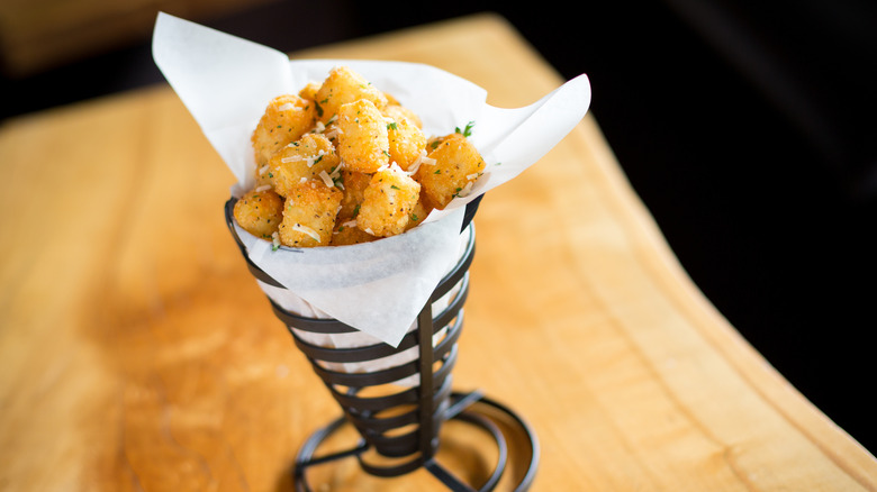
How far is the white parchment paper near column 426, row 90 from where the picture was taken? Measure in m. Digits only.
=> 0.508
How far from the white parchment paper near column 426, row 90 is the golden fried tater tot near column 280, row 128? Measure in m. Digits only.
=> 0.084
Please report the distance between the lens and the pile of tater tots near column 349, row 165. Measure in m. Digits only.
=> 0.444
Estimate the distance between the camera and the golden fried tater tot near column 280, row 128. Measure in m. Digits only.
=> 0.461
Which is closer to the camera if you compare pixel column 515, row 379 and pixel column 312, row 207?
=> pixel column 312, row 207
In this picture, how far from the camera is pixel column 729, row 393? Measure in m. Digits only.
=> 0.546
